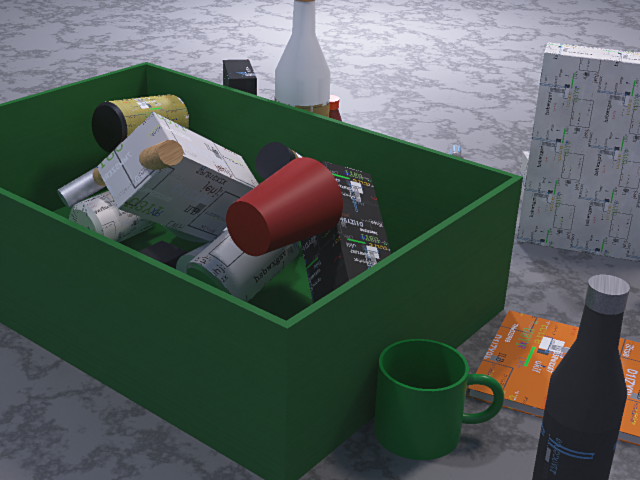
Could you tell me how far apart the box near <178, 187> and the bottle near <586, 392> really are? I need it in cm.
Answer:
47.7 centimetres.
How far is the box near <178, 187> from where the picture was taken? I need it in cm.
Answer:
99.1 centimetres.
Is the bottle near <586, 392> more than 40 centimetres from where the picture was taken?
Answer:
Yes.
